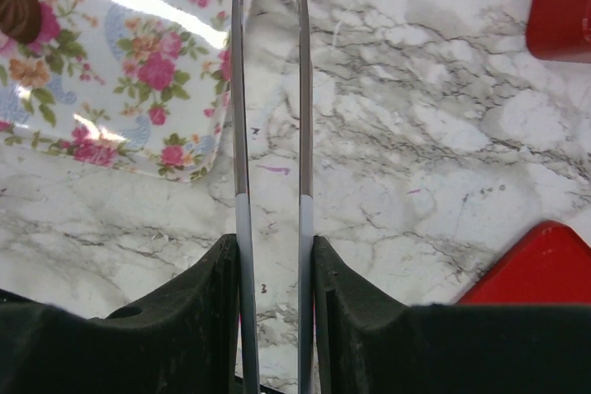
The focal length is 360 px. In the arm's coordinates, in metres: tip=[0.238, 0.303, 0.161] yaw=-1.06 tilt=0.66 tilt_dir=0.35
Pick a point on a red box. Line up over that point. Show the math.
Red box: pixel (564, 30)
Where the gripper would land: (262, 181)
Error right in the picture ≈ 0.213 m
Error up in the picture ≈ 0.108 m
Picture right, in the arm's axes = (cos(yaw), sin(yaw)) = (cos(-1.06), sin(-1.06)) = (0.489, -0.872)
Picture up, in the arm's axes = (-sin(yaw), cos(yaw)) = (0.872, 0.489)
Move = error right * picture right + error up * picture up = 0.213 * (0.489, -0.872) + 0.108 * (0.872, 0.489) = (0.198, -0.133) m
Goal = tip + move = (0.238, 0.303) + (0.198, -0.133) = (0.436, 0.170) m
Length of the move = sqrt(0.198^2 + (-0.133)^2) = 0.239 m
Lined up before moving (within 0.02 m)? 0.239 >= 0.02, so no
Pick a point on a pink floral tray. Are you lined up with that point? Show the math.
Pink floral tray: pixel (104, 96)
Where the gripper would land: (262, 181)
Error right in the picture ≈ -0.111 m
Error up in the picture ≈ 0.068 m
Picture right, in the arm's axes = (cos(yaw), sin(yaw)) = (cos(-1.06), sin(-1.06)) = (0.489, -0.872)
Picture up, in the arm's axes = (-sin(yaw), cos(yaw)) = (0.872, 0.489)
Move = error right * picture right + error up * picture up = -0.111 * (0.489, -0.872) + 0.068 * (0.872, 0.489) = (0.005, 0.130) m
Goal = tip + move = (0.238, 0.303) + (0.005, 0.130) = (0.243, 0.433) m
Length of the move = sqrt(0.005^2 + 0.130^2) = 0.130 m
Lined up (within 0.02 m)? 0.130 >= 0.02, so no
